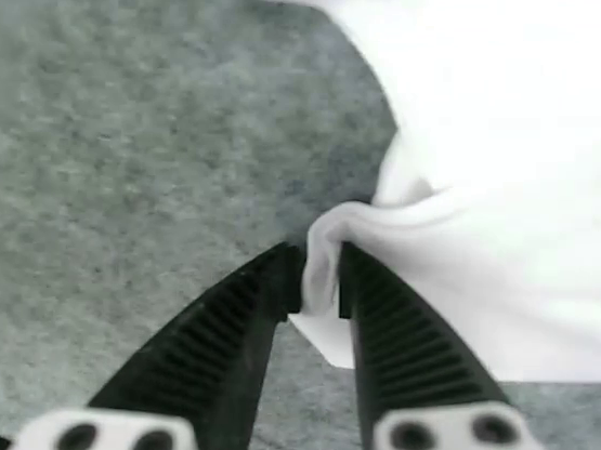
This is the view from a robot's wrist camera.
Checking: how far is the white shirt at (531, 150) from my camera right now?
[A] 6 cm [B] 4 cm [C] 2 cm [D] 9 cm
D
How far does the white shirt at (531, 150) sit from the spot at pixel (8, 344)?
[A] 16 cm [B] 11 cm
A
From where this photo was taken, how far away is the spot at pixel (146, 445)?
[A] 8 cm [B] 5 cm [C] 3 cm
A
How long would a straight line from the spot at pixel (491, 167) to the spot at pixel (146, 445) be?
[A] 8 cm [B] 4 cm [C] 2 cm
A
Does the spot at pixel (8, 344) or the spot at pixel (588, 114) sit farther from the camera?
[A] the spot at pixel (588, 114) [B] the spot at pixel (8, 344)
B
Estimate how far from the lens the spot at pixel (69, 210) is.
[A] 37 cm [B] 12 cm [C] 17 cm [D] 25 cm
B
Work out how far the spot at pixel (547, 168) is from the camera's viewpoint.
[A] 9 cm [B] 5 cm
A
